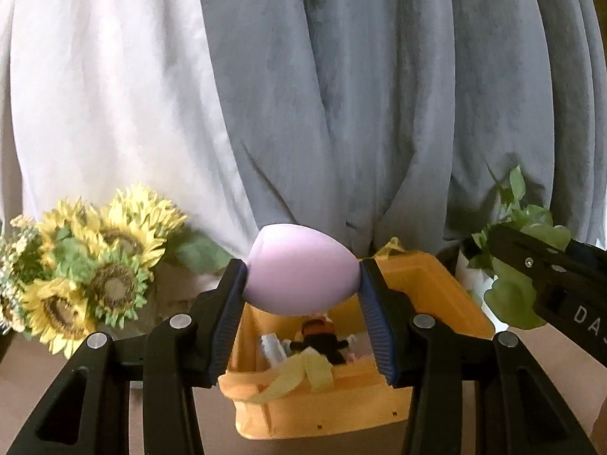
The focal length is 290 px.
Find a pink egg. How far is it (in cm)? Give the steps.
Position in the image: (302, 272)
Edges: (299, 316), (307, 227)
Apparent span = √((307 - 299)² + (316 - 227)²) = 89 px
Real span ≈ 3.4 cm
Distance = focal length × real span / apparent span = 290 × 3.4 / 89 = 11.1 cm
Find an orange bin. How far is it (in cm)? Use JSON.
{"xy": [448, 287], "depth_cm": 33.2}
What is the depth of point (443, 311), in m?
0.329
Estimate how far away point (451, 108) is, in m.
0.348
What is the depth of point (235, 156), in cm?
45.9
